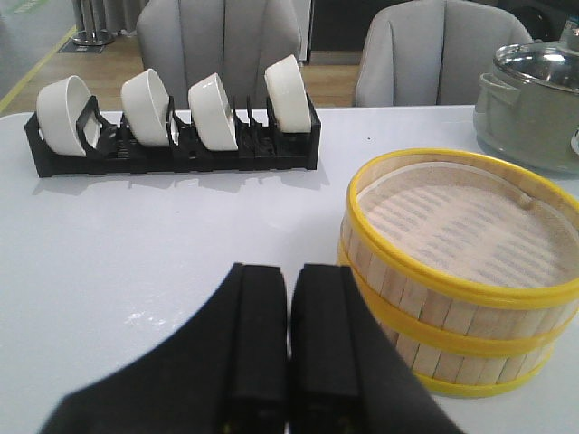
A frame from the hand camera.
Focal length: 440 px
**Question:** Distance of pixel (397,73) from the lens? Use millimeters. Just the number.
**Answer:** 1041

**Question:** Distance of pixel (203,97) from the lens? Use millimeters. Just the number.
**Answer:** 625

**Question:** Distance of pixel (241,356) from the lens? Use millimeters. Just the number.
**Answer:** 77

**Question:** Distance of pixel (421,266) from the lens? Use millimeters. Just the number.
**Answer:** 334

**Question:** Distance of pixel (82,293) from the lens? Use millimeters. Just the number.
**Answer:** 461

